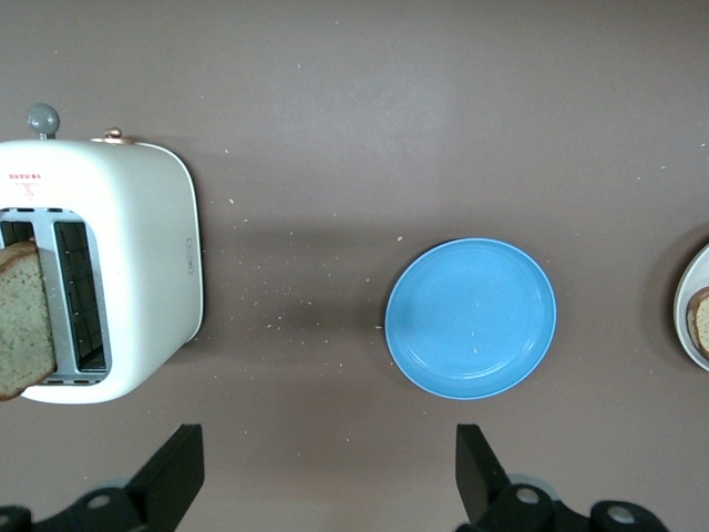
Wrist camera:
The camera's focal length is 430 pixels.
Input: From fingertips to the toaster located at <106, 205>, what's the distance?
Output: About 270 millimetres from the toaster located at <106, 205>.
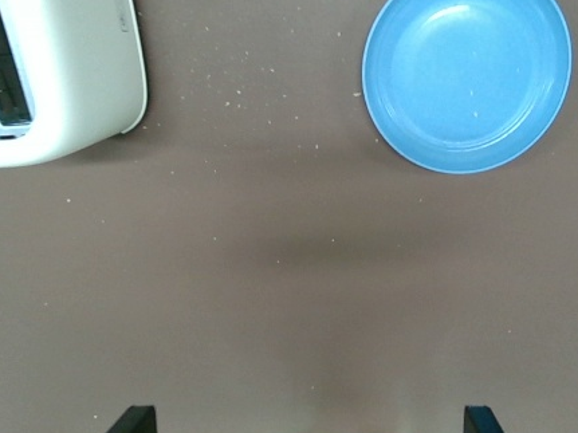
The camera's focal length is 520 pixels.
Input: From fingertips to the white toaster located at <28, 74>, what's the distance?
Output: About 336 millimetres from the white toaster located at <28, 74>.
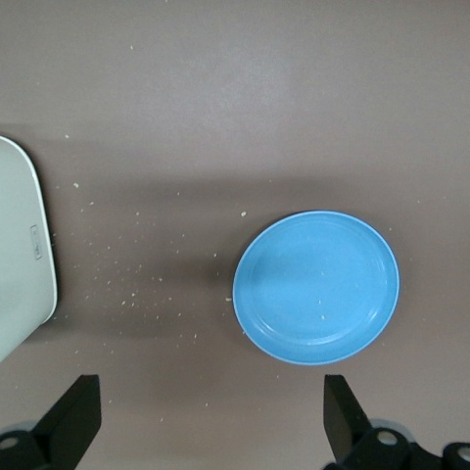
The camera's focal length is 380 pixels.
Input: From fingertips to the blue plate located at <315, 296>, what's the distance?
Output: About 327 millimetres from the blue plate located at <315, 296>.
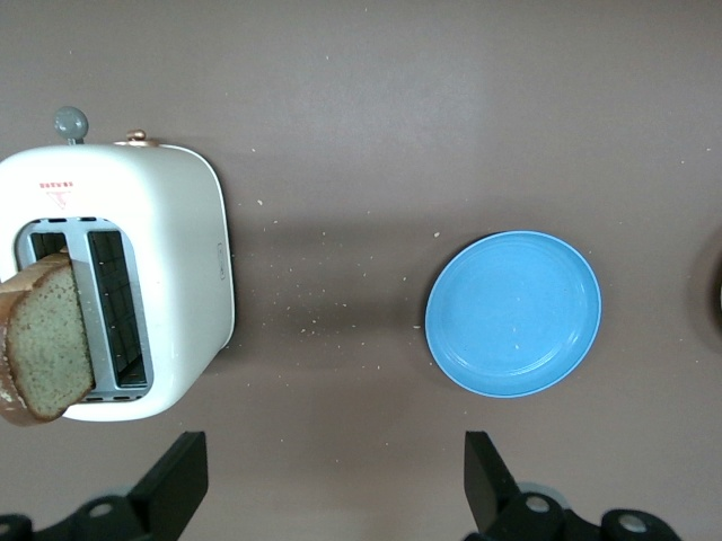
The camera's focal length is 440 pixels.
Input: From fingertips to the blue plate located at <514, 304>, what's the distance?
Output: About 386 millimetres from the blue plate located at <514, 304>.
